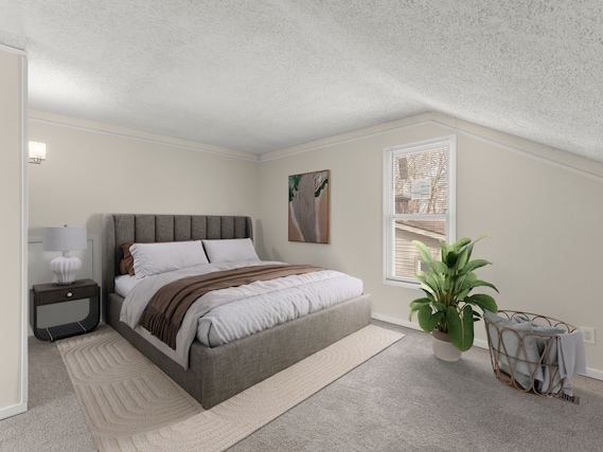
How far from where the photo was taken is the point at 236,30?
5.92 ft

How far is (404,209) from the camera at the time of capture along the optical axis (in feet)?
11.9

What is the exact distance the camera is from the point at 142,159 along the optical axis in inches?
154

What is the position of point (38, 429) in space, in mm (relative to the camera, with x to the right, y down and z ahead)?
(-1543, 1193, 1703)

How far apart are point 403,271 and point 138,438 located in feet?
9.77

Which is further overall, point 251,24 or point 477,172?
point 477,172

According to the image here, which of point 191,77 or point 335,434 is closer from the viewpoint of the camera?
point 335,434

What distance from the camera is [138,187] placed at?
3.85 m

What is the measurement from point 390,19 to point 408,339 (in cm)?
285

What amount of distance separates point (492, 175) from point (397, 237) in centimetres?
116

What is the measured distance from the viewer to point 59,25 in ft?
5.71

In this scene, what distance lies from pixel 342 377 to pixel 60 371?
225cm

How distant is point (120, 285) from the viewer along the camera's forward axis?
3268 millimetres

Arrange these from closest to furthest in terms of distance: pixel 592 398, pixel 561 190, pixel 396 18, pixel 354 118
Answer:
pixel 396 18, pixel 592 398, pixel 561 190, pixel 354 118

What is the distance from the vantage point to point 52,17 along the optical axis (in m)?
1.66

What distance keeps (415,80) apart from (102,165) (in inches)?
139

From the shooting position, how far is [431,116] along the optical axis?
3.32 m

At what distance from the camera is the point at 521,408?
204 centimetres

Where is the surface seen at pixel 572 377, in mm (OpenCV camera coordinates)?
(2166, 1216, 2526)

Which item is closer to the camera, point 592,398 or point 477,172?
point 592,398

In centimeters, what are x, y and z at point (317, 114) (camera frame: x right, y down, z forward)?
(17, -122, 333)

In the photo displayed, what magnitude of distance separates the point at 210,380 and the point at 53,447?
848 millimetres

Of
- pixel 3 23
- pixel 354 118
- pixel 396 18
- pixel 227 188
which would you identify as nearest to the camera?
pixel 396 18
